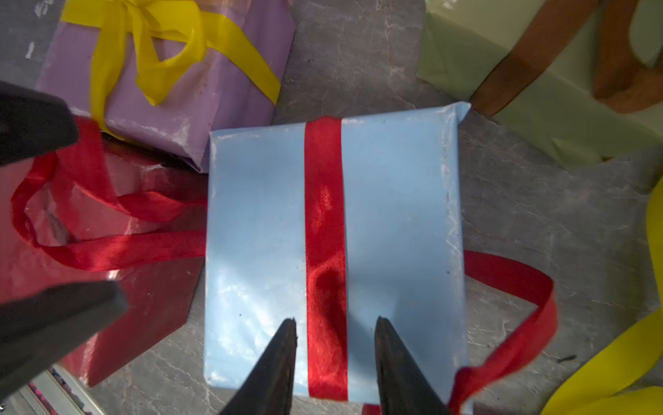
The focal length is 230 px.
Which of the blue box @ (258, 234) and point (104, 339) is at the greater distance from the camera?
Point (104, 339)

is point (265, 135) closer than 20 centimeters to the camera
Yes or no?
Yes

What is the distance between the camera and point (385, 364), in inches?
3.1 inches

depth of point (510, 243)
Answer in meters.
0.169 meters

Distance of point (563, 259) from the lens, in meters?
0.162 meters

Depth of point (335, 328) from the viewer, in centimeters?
11.0 centimeters

